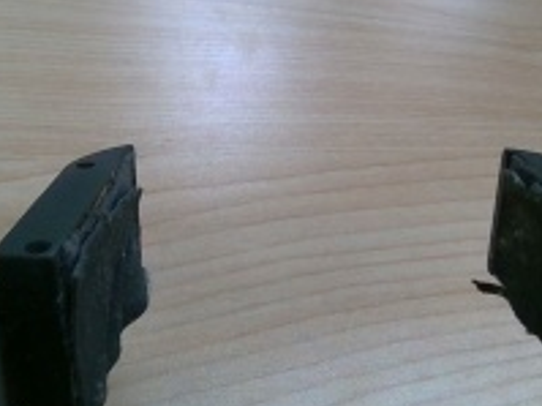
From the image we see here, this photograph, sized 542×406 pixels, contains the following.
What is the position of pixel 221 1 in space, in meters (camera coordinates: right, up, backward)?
(-0.020, 0.081, -0.233)

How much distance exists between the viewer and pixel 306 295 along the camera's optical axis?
0.479ft

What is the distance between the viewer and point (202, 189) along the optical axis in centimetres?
16.2

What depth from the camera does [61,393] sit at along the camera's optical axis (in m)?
0.071

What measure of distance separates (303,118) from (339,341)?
3.17 inches

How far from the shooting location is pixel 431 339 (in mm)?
146

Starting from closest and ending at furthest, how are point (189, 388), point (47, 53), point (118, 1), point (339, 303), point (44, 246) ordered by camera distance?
point (44, 246) < point (189, 388) < point (339, 303) < point (47, 53) < point (118, 1)

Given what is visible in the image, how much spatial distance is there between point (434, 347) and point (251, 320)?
45mm

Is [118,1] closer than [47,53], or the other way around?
[47,53]

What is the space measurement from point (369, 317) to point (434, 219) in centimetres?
4.4

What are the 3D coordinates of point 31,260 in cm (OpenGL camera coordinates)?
(-2.7, -0.6, -6.6)

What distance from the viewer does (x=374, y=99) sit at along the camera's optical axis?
209 mm

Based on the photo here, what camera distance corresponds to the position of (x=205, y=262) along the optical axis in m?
0.146

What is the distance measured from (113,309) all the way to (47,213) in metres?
0.019

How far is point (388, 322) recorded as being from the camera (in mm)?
146

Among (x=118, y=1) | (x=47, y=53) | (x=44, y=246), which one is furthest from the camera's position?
(x=118, y=1)

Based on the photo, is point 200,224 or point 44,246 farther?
point 200,224

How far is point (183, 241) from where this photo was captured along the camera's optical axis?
5.86 inches

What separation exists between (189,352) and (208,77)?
10.1 centimetres

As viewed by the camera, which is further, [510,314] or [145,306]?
[510,314]

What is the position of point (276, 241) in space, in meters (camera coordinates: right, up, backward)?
(0.001, -0.010, -0.155)

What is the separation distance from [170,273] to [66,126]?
2.26 inches

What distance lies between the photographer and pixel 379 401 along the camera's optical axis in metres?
0.131
